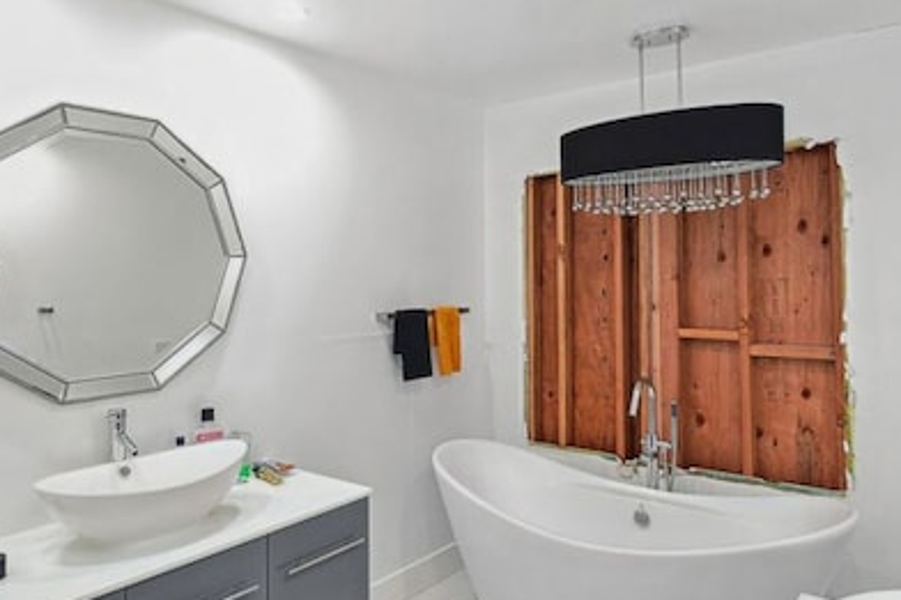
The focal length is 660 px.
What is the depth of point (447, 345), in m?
3.36
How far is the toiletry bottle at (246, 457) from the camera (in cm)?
247.3
